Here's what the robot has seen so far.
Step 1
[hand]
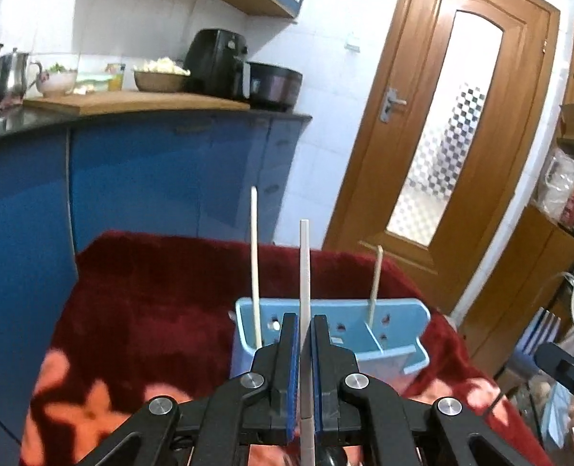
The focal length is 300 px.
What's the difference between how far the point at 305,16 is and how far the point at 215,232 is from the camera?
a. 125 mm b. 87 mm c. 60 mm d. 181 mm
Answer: d. 181 mm
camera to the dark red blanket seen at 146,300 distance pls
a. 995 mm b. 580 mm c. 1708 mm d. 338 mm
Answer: d. 338 mm
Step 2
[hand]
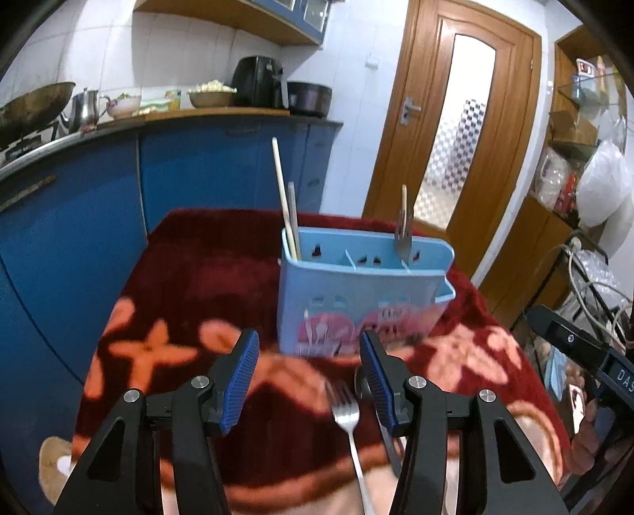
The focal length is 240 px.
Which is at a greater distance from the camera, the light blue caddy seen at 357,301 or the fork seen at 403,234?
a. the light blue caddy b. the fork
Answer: b. the fork
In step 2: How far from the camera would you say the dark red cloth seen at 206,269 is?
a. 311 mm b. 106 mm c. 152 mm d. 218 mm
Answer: a. 311 mm
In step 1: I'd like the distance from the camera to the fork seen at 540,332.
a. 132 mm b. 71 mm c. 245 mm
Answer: a. 132 mm
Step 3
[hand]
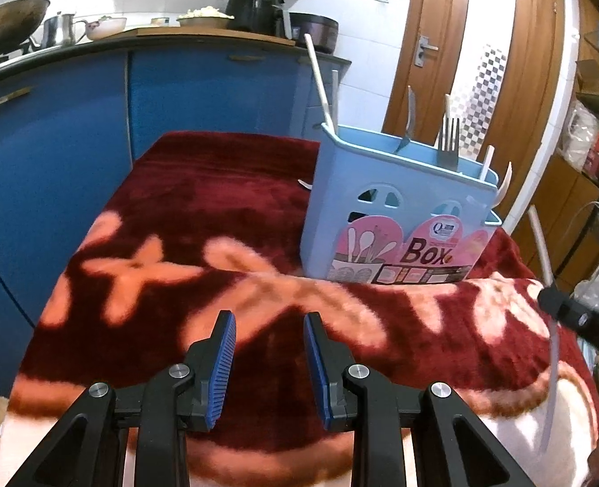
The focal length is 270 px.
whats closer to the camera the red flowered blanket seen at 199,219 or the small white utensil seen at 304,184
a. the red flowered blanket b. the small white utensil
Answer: a. the red flowered blanket
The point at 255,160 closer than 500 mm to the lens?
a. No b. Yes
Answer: b. Yes
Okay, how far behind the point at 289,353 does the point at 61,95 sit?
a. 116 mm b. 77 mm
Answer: a. 116 mm
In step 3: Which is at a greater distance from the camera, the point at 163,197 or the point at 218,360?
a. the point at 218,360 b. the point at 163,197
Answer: b. the point at 163,197
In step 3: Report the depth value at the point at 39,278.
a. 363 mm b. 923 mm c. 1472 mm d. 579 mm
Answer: a. 363 mm
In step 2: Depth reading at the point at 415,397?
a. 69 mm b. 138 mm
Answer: a. 69 mm
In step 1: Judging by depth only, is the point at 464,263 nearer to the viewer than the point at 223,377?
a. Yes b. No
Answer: b. No
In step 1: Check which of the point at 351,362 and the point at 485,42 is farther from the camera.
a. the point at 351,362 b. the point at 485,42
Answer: b. the point at 485,42
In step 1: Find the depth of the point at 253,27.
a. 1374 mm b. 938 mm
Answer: a. 1374 mm
